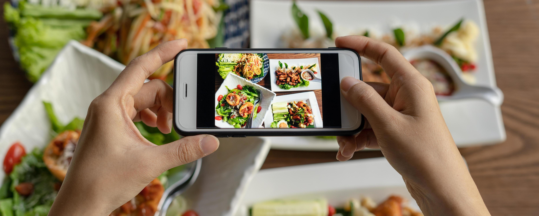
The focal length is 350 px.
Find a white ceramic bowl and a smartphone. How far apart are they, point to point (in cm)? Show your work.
White ceramic bowl: pixel (455, 76), depth ≈ 45.0 cm
Smartphone: pixel (265, 92), depth ≈ 25.9 cm
Gap in the image plane ≈ 24.6 cm
Depth gap = 45.0 - 25.9 = 19.1 cm
Straight-line distance = sqrt(gap in the image plane^2 + depth gap^2) = sqrt(24.6^2 + 19.1^2) = 31.1 cm
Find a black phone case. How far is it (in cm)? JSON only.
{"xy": [269, 130], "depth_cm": 25.0}
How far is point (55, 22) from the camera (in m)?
0.45
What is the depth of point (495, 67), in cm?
49.4
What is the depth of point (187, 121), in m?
0.25
